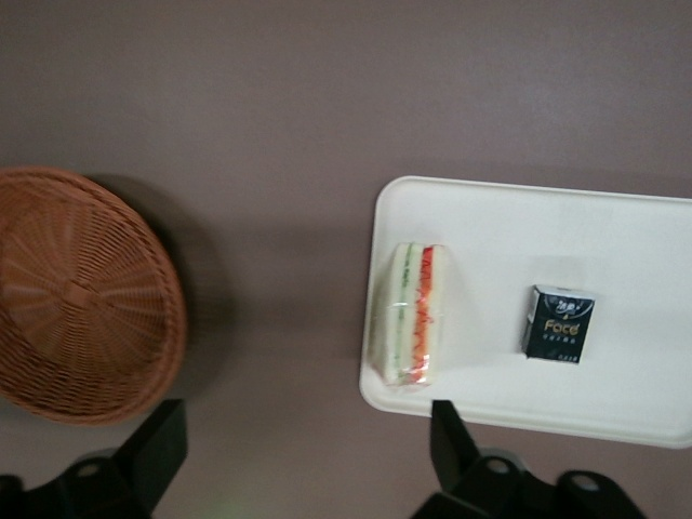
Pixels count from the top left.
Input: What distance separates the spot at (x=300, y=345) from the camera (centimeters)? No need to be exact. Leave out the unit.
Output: 49
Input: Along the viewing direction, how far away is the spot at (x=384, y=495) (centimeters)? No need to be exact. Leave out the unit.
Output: 52
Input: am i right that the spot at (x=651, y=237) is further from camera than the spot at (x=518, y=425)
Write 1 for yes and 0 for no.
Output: 0
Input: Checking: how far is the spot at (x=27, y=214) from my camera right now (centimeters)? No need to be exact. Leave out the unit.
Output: 46
